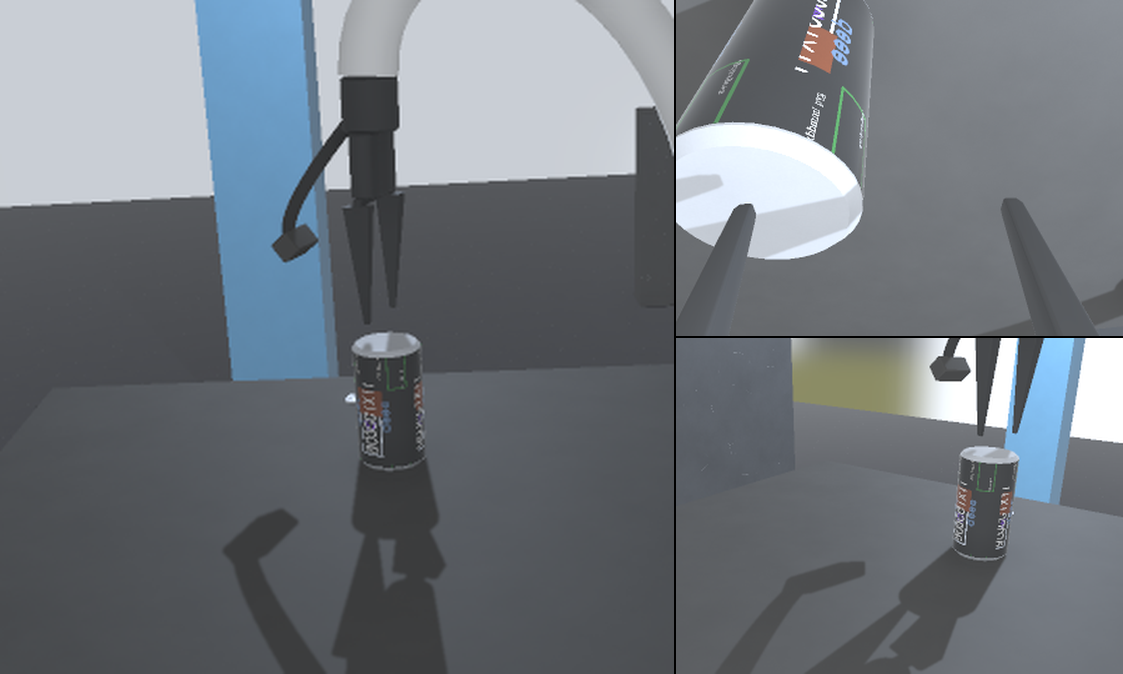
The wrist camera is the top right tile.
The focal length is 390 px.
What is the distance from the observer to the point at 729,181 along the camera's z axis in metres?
0.11

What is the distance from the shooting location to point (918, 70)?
226 millimetres

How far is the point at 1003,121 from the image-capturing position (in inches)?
10.17

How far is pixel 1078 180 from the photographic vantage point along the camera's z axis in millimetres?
304

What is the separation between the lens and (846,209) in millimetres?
121

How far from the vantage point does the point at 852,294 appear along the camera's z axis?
0.44 m

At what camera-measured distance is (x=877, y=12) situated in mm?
197
